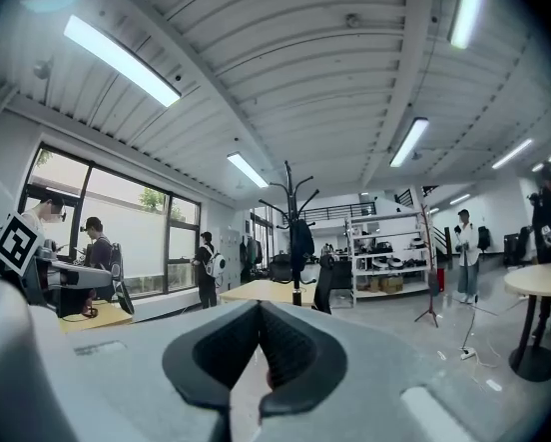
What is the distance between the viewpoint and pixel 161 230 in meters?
2.585

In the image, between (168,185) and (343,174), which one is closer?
(168,185)

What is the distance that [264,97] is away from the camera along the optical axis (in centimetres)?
141.9

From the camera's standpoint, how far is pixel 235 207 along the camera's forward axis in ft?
14.719

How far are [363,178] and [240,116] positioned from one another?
3.033 meters

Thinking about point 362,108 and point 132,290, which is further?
point 132,290

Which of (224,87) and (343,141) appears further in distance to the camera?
(343,141)

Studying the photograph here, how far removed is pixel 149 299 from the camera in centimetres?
193.7

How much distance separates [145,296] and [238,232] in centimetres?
267.7

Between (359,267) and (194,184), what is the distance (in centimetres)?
432.7

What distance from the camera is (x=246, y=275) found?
4497mm

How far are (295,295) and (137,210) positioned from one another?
3072 millimetres

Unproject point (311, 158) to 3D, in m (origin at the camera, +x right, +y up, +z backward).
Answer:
(0.681, 1.150, -2.659)

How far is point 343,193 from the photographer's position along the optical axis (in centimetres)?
371.3

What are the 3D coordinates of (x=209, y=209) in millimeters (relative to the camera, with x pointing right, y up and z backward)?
(-1650, 295, -3528)

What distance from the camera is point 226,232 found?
3.495m

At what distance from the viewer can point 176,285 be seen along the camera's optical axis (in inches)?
106.87
